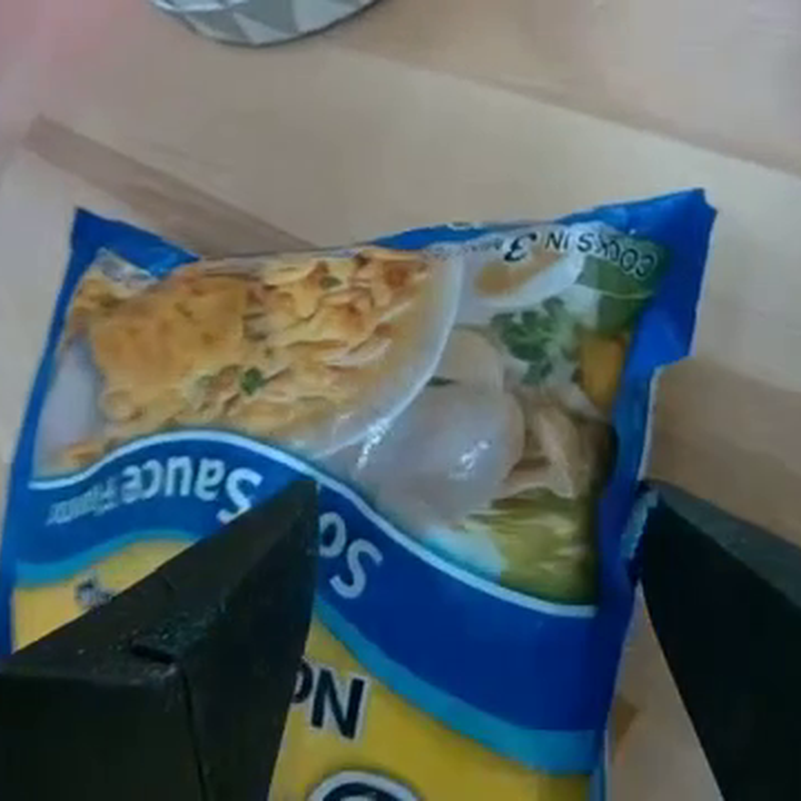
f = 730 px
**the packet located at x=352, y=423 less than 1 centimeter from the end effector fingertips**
no

